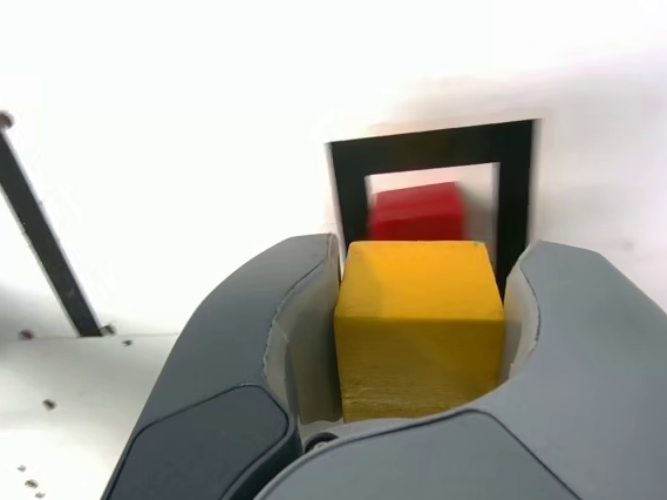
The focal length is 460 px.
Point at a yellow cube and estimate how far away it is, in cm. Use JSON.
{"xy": [444, 348], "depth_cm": 10.4}
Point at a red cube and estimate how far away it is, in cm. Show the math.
Position in the image: (427, 213)
Edge pixels: (371, 211), (464, 211)
Span in the image = 464 - 371 = 93 px
Physical span ≈ 4.1 cm
Depth = focal length · physical span / span in the image = 460 · 4.1 / 93 = 20.3 cm
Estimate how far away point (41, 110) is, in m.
0.232
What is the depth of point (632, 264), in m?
0.233
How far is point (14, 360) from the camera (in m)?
0.329
